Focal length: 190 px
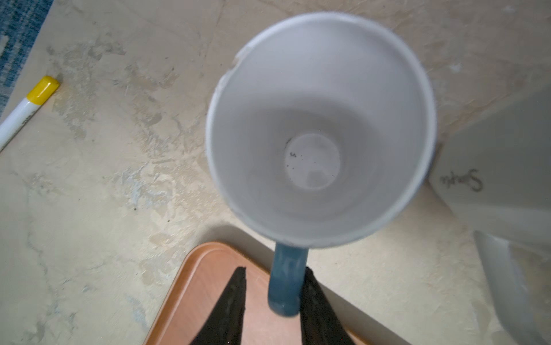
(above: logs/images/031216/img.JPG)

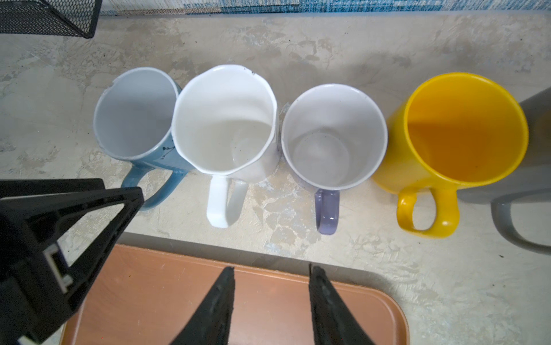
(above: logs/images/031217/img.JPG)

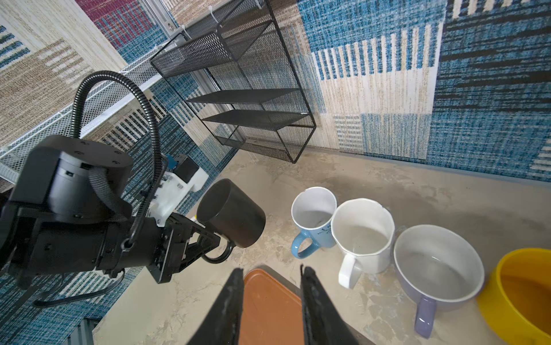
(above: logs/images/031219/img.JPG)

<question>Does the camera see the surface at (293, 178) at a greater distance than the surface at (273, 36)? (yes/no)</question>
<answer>Yes.</answer>
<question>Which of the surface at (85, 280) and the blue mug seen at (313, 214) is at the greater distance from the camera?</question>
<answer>The surface at (85, 280).</answer>
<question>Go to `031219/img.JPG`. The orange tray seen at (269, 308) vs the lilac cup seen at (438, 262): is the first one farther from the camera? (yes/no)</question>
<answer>Yes.</answer>
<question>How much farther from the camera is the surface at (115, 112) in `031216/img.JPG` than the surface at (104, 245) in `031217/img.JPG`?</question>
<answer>9.6 cm.</answer>
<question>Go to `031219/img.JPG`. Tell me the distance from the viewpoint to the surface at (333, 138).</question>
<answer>Around 54.2 cm.</answer>
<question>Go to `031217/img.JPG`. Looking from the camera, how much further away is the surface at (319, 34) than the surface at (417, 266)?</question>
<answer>Around 7.0 cm.</answer>
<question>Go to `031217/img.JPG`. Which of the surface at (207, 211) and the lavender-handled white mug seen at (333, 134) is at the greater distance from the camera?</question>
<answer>The lavender-handled white mug seen at (333, 134).</answer>
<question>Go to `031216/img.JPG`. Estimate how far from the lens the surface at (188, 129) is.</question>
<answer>Around 20.2 cm.</answer>
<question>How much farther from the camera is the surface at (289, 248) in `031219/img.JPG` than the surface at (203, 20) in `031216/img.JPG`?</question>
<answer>21.6 cm.</answer>
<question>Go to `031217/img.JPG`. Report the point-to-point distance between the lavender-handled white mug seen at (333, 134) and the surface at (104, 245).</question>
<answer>Around 23.9 cm.</answer>
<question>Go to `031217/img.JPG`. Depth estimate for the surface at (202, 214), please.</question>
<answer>Around 25.0 cm.</answer>
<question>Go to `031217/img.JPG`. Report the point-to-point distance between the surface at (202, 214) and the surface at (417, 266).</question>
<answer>Around 25.6 cm.</answer>
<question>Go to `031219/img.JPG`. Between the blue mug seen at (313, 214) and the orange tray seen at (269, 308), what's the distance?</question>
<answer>Around 18.5 cm.</answer>
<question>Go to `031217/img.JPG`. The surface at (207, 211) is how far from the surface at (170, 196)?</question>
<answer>Around 14.5 cm.</answer>
